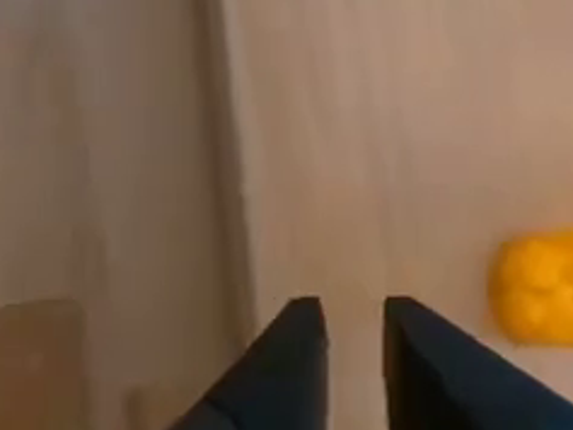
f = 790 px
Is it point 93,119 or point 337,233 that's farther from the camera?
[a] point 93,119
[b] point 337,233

a

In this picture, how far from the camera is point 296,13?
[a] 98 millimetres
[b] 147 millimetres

b

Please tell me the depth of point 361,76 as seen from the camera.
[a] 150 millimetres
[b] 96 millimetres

a

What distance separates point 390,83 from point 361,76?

6 millimetres

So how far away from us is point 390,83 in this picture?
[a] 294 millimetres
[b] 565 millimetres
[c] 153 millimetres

c

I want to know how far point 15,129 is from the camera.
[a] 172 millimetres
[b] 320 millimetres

a

